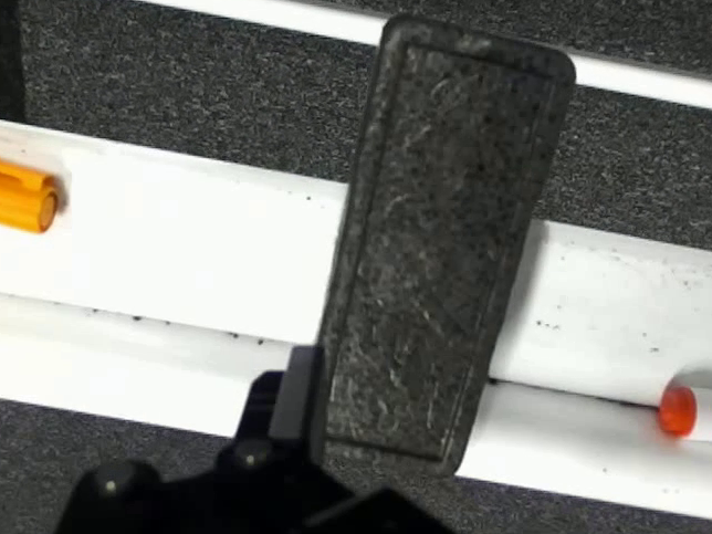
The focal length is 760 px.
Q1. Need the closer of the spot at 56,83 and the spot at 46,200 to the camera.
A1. The spot at 46,200

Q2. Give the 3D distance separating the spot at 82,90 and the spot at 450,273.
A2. About 93.8 centimeters

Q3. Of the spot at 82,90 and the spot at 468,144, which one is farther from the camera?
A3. The spot at 82,90

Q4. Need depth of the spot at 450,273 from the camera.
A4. About 22.6 centimeters

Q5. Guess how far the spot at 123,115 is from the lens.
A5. About 105.3 centimeters

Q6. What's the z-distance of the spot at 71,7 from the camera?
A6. About 98.8 centimeters

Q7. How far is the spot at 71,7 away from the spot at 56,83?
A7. About 10.6 centimeters

